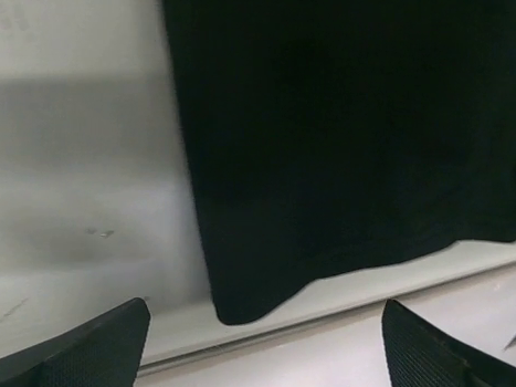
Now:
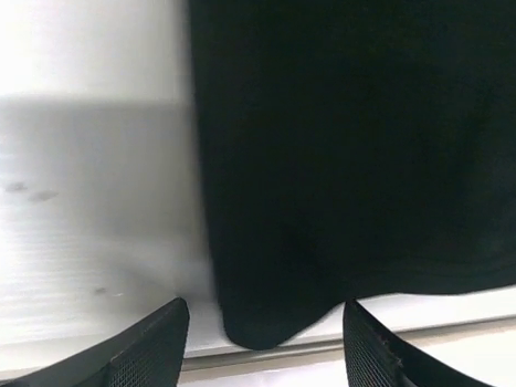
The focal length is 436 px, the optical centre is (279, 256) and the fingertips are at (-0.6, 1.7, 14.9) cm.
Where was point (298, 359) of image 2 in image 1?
[298, 334]
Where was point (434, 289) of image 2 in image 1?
[386, 261]
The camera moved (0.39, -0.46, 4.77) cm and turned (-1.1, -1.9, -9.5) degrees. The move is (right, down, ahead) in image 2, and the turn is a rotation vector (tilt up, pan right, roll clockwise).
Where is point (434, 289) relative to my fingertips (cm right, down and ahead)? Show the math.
In image 1: (386, 261)
Lens distortion: too large to triangulate
Depth ≈ 17.6 cm
Right of the camera = (x − centre x) × depth ÷ focal length = (434 − 279) × 17.6 ÷ 436 = 6.3 cm
Down from the camera = (y − centre y) × depth ÷ focal length = (289 − 256) × 17.6 ÷ 436 = 1.3 cm
From the fingertips = (right, down, depth) − fingertips = (6.3, 1.3, 17.6) − (-0.6, 1.7, 14.9) = (6.9, -0.4, 2.7) cm
Would closing now pinch that exact spot? no
